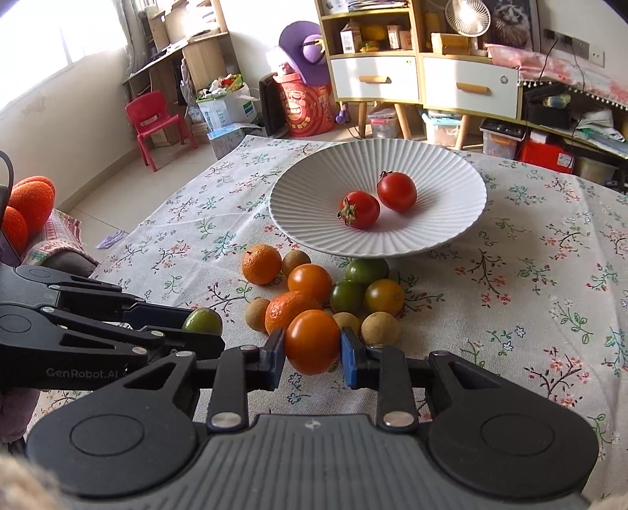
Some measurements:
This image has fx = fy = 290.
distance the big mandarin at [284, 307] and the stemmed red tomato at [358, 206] Approximately 12 centimetres.
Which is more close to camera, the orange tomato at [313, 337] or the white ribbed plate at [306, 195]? The orange tomato.
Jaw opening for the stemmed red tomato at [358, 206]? Approximately 4 centimetres.
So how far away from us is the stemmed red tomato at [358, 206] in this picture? Approximately 25 centimetres.
